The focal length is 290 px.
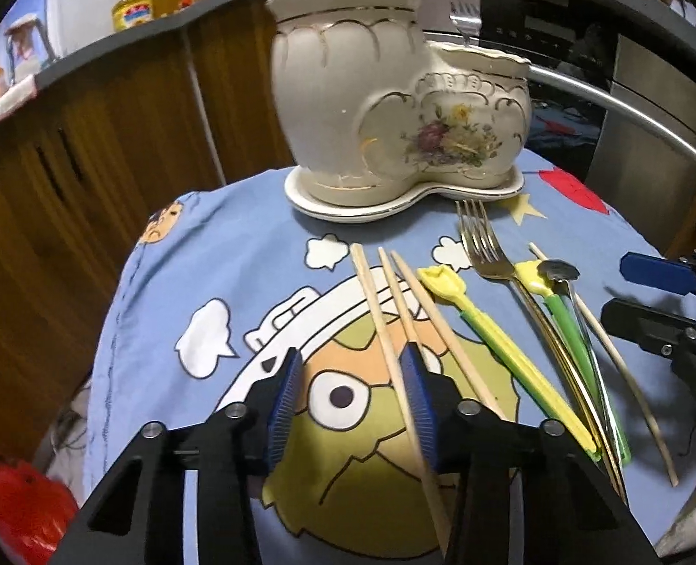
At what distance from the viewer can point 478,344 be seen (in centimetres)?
13.3

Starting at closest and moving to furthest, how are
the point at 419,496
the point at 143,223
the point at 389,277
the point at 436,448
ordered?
the point at 436,448, the point at 419,496, the point at 389,277, the point at 143,223

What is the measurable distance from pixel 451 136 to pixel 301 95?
90 millimetres

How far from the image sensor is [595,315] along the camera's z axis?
13.2 centimetres

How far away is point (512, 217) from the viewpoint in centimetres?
19.7

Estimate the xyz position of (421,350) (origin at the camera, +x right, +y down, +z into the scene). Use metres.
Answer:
(0.035, 0.032, 0.133)

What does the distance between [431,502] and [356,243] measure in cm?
15.1

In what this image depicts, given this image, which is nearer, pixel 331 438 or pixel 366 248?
pixel 331 438

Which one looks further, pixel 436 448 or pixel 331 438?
pixel 331 438

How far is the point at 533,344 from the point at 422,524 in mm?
102

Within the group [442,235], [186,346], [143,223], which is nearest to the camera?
[186,346]

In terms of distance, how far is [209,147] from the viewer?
716 mm

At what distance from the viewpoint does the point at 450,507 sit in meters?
0.084

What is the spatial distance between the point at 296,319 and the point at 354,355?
0.120ft

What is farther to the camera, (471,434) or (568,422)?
(568,422)

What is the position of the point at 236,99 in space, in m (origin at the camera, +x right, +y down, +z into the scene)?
(-0.262, -0.428, 0.556)

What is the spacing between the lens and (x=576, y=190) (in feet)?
0.735

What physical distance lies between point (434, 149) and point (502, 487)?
0.561 ft

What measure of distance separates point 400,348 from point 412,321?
0.017 meters

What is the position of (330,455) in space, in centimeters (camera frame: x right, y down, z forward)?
(-0.7, 7.0, 10.4)

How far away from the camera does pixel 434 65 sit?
0.127 metres

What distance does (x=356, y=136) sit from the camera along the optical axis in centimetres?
13.6

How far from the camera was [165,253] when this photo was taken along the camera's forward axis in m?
0.182
